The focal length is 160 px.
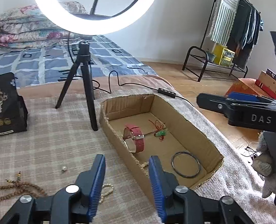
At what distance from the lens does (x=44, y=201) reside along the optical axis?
0.200 feet

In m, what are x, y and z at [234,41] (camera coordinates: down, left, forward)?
(-1.055, -1.451, 1.834)

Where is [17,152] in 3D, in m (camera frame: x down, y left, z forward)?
(0.083, 0.250, 0.248)

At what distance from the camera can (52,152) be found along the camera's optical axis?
278 millimetres

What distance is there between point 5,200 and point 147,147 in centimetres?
31.8

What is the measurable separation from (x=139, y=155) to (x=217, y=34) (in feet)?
6.580

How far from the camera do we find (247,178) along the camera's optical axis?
1.073 feet

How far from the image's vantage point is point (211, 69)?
7.880 ft

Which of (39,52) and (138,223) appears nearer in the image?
(138,223)

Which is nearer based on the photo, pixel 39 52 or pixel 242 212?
pixel 242 212

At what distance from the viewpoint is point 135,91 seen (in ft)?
1.793

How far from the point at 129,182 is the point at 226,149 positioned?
309 mm

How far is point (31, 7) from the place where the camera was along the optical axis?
0.660m

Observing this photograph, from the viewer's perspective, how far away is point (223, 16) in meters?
1.517

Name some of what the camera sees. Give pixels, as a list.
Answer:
- long brown bead necklace [5, 191]

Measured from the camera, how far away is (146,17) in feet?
5.206

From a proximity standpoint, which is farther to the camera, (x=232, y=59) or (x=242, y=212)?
(x=232, y=59)

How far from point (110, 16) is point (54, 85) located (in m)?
0.318
